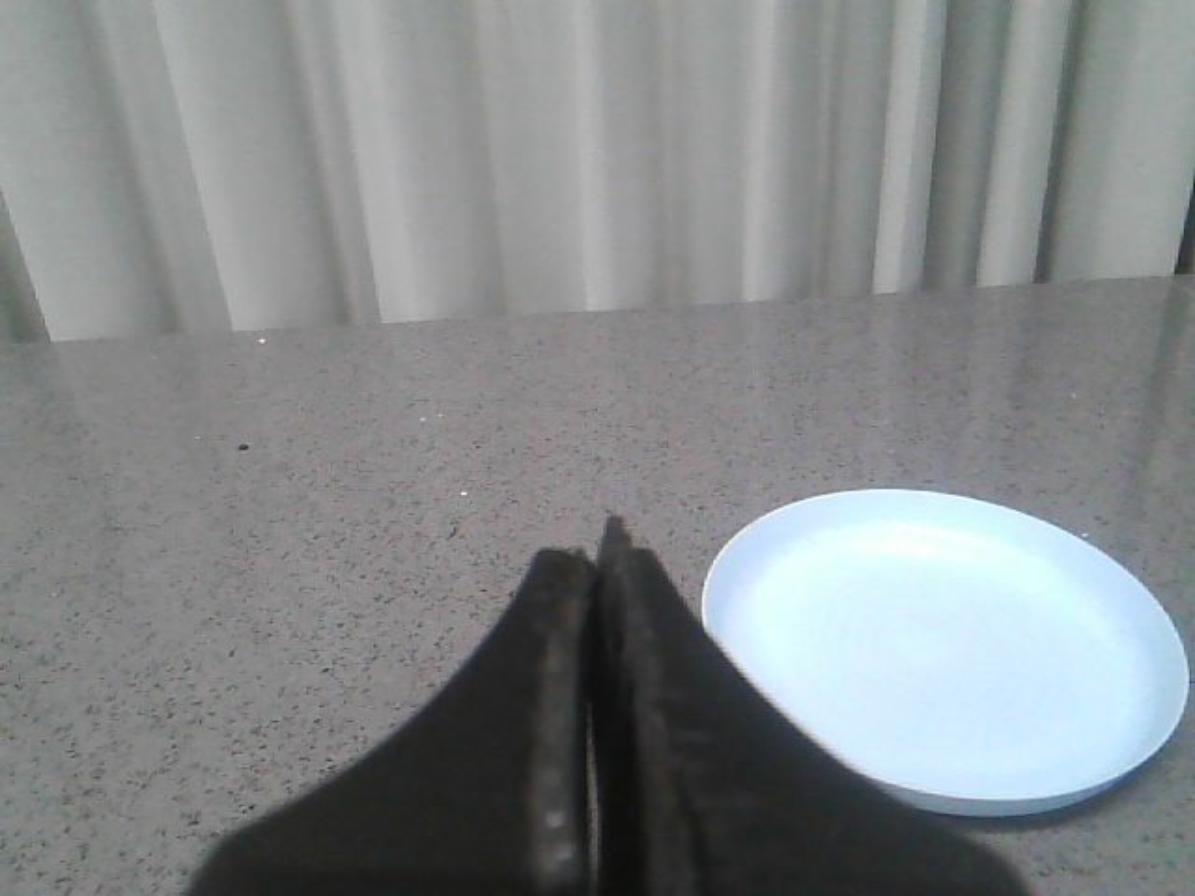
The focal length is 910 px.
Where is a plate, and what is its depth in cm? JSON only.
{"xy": [953, 643], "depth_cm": 38.9}
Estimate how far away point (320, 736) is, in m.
0.366
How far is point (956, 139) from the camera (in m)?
0.714
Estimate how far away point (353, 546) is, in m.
0.482
